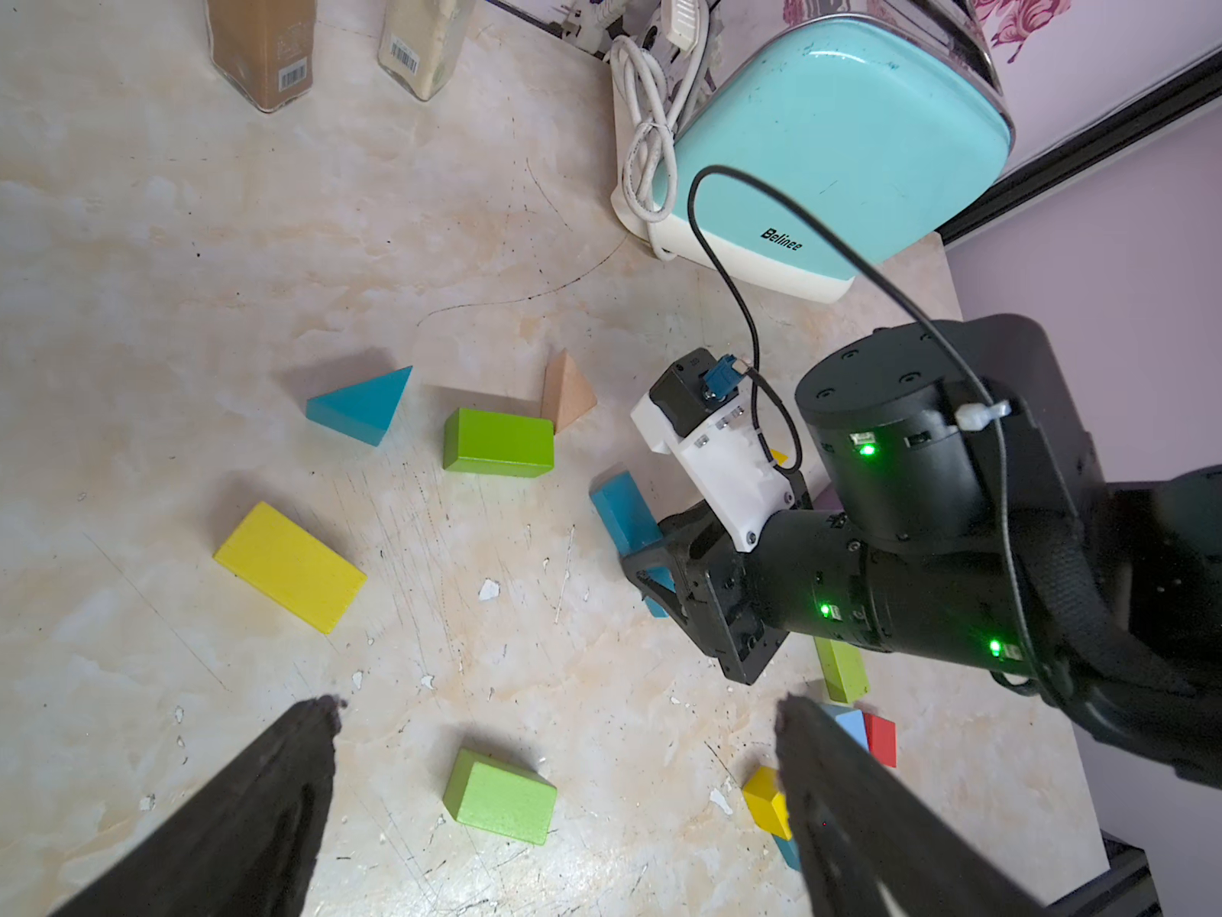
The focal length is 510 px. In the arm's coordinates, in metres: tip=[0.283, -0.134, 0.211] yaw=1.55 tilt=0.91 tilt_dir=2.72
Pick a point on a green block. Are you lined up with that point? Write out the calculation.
Green block: pixel (497, 797)
Spot straight below the gripper: (374, 668)
Error right in the picture ≈ 0.060 m
Error up in the picture ≈ -0.055 m
Picture right, in the arm's axes = (cos(yaw), sin(yaw)) = (cos(1.55), sin(1.55)) = (0.021, 1.000)
Picture up, in the arm's axes = (-sin(yaw), cos(yaw)) = (-1.000, 0.021)
Move = error right × picture right + error up × picture up = 0.060 × (0.021, 1.000) + (-0.055) × (-1.000, 0.021) = (0.056, 0.059) m
Target = tip + move = (0.283, -0.134) + (0.056, 0.059) = (0.339, -0.075) m
Length of the move = √(0.056² + 0.059²) = 0.081 m
Lined up (within 0.02 m)? 0.081 ≥ 0.02, so no
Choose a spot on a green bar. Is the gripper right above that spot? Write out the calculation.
Green bar: pixel (843, 670)
Spot straight below the gripper: (374, 668)
Error right in the picture ≈ 0.348 m
Error up in the picture ≈ -0.011 m
Picture right, in the arm's axes = (cos(yaw), sin(yaw)) = (cos(1.55), sin(1.55)) = (0.021, 1.000)
Picture up, in the arm's axes = (-sin(yaw), cos(yaw)) = (-1.000, 0.021)
Move = error right × picture right + error up × picture up = 0.348 × (0.021, 1.000) + (-0.011) × (-1.000, 0.021) = (0.018, 0.348) m
Target = tip + move = (0.283, -0.134) + (0.018, 0.348) = (0.301, 0.214) m
Length of the move = √(0.018² + 0.348²) = 0.348 m
Lined up (within 0.02 m)? 0.348 ≥ 0.02, so no
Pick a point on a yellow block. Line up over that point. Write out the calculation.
Yellow block: pixel (268, 552)
Spot straight below the gripper: (374, 668)
Error right in the picture ≈ -0.056 m
Error up in the picture ≈ 0.048 m
Picture right, in the arm's axes = (cos(yaw), sin(yaw)) = (cos(1.55), sin(1.55)) = (0.021, 1.000)
Picture up, in the arm's axes = (-sin(yaw), cos(yaw)) = (-1.000, 0.021)
Move = error right × picture right + error up × picture up = -0.056 × (0.021, 1.000) + 0.048 × (-1.000, 0.021) = (-0.049, -0.055) m
Target = tip + move = (0.283, -0.134) + (-0.049, -0.055) = (0.234, -0.189) m
Length of the move = √((-0.049)² + (-0.055)²) = 0.074 m
Lined up already (within 0.02 m)? 0.074 ≥ 0.02, so no
